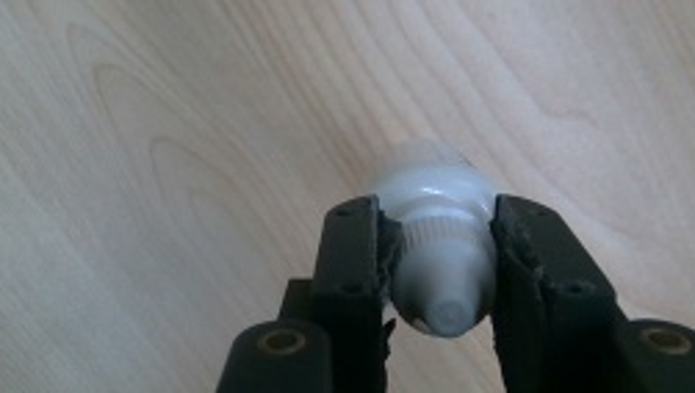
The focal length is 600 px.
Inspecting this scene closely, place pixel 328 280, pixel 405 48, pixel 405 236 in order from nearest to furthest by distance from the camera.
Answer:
pixel 328 280 → pixel 405 236 → pixel 405 48

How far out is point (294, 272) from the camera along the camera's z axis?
215 millimetres

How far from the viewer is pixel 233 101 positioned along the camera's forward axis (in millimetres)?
205

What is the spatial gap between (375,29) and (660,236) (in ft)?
0.411

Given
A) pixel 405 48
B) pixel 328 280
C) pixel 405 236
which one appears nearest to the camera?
pixel 328 280

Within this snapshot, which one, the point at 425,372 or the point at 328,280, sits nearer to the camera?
the point at 328,280

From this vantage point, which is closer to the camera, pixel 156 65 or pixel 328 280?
pixel 328 280

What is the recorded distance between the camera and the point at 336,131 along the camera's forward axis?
0.206 metres

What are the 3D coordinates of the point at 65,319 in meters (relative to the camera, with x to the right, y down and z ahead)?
(-0.100, 0.044, 0.219)

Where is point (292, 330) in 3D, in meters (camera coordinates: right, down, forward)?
(-0.007, 0.017, 0.074)

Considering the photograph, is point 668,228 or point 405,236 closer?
point 405,236

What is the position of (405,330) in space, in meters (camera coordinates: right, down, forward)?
(0.021, 0.049, 0.217)

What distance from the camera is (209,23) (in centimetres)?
20.1

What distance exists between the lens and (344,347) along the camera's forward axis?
0.078 meters

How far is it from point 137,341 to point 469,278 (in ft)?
0.542

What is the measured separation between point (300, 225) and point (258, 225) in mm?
14

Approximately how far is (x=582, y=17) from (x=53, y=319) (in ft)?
0.693

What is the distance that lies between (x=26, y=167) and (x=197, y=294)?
71 millimetres

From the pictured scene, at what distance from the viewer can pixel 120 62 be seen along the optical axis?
20.4 cm

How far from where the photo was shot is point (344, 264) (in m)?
0.085

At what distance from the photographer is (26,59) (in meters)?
0.205

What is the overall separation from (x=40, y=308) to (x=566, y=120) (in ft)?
0.643

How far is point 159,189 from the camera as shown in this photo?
0.211 m
